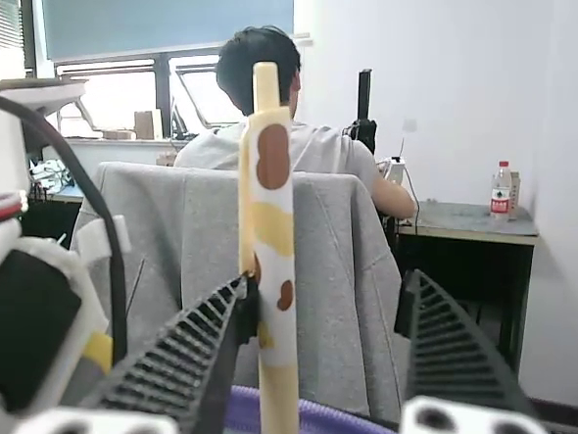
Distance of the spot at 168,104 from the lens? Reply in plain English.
Along the camera's viewing axis, the spot at 168,104 is 7.3 feet out.
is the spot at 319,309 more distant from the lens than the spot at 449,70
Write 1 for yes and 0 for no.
0
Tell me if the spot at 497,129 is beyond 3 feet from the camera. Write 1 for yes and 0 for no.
1
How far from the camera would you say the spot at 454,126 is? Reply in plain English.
Seen from the camera, the spot at 454,126 lies at a depth of 5.5 feet.
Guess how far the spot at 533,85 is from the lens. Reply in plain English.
The distance from the camera to the spot at 533,85 is 5.1 feet.
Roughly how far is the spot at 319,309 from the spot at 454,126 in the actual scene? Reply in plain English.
Going straight from the spot at 319,309 to the spot at 454,126 covers 4.3 feet.
